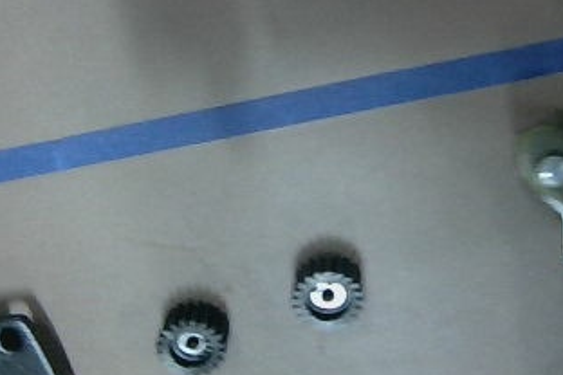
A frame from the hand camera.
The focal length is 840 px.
Judging by the image, how wide do you think the small dark toothed bearing gear at (x=193, y=334) is (centimeters)? Leave out the unit.
2.0

